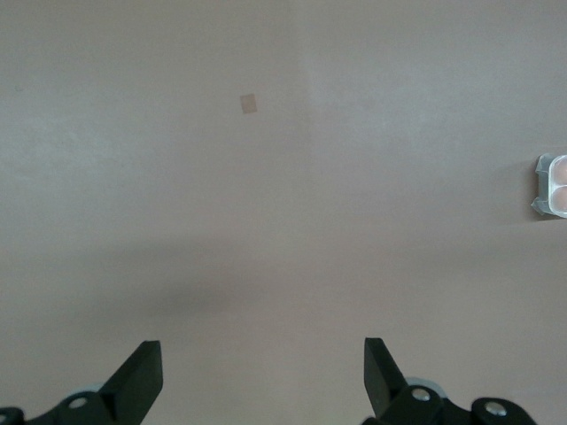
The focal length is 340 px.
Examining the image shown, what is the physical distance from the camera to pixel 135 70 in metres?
0.553

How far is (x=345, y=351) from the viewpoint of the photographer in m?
0.618

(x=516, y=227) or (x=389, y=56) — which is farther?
(x=516, y=227)

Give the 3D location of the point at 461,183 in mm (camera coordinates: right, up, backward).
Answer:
(298, 56, -581)

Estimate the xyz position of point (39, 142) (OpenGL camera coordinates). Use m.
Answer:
(-0.411, 0.122, -0.566)

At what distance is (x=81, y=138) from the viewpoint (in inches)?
22.26

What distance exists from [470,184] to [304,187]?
0.932ft

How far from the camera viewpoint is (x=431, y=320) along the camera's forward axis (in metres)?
0.612

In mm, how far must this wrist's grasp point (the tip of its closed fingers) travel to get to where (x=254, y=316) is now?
461

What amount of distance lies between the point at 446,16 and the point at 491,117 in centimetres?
17.8

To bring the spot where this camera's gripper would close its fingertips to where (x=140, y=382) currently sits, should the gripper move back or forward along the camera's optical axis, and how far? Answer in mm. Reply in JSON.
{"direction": "back", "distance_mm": 36}

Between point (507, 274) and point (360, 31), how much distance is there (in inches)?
19.21

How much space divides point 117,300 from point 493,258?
66.5cm

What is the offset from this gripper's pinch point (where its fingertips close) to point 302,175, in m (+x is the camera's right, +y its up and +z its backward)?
(0.038, 0.130, -0.413)

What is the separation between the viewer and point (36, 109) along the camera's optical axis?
0.559m

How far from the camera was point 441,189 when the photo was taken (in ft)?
1.910

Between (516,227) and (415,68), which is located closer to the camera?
(415,68)

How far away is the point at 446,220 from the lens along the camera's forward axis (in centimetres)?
58.9

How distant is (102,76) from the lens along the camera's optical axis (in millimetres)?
553

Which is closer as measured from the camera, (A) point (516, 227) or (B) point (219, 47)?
(B) point (219, 47)

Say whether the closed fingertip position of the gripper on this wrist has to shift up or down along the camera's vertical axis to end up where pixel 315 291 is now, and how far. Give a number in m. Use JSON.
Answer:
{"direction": "down", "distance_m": 0.070}

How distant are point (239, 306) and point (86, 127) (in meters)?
0.397

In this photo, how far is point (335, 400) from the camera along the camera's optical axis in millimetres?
630

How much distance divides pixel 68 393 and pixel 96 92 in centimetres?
53.8

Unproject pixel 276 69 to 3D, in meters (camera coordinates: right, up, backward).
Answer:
(-0.015, 0.238, -0.554)
